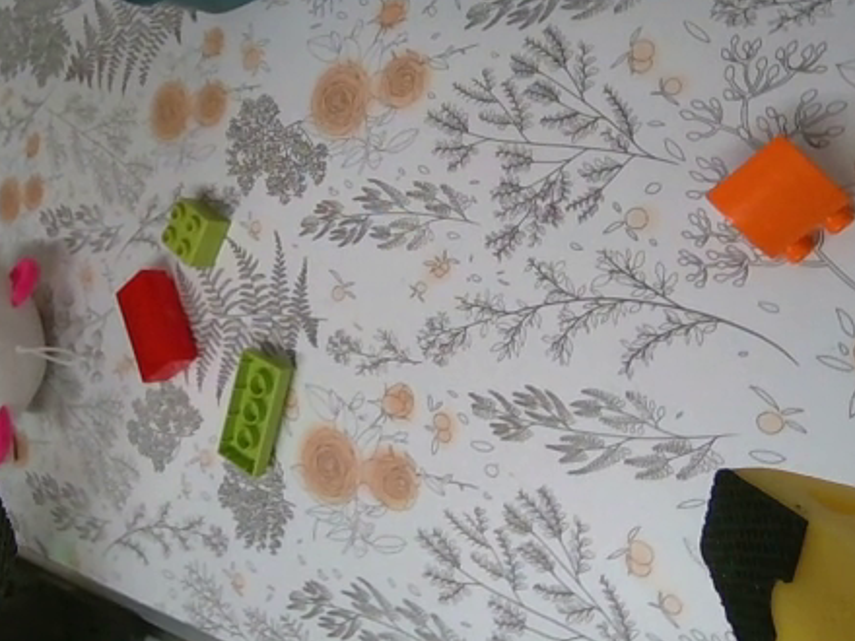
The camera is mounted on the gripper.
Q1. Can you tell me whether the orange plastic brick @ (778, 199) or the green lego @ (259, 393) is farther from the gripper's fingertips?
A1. green lego

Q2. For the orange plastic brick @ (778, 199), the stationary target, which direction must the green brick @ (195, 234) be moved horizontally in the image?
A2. right

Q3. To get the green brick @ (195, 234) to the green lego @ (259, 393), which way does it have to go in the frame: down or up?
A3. down

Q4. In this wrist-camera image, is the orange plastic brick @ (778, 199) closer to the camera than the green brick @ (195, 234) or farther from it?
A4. closer

